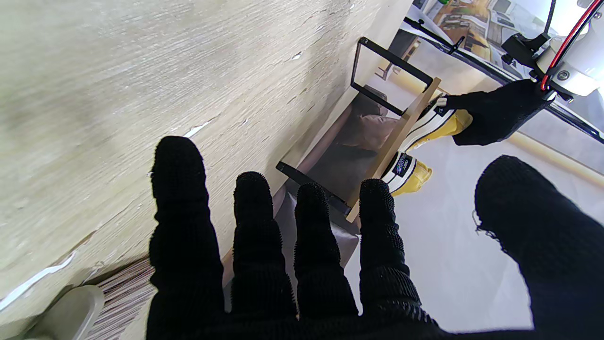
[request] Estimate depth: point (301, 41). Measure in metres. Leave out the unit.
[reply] 0.270
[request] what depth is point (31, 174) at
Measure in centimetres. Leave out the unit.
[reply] 10.4
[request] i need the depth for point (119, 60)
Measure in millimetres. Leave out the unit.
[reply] 110
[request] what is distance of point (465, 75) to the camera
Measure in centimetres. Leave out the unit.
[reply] 109.5
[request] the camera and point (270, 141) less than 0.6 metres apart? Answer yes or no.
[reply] Yes.
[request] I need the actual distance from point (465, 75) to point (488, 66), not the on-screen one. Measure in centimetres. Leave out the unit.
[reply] 9.0
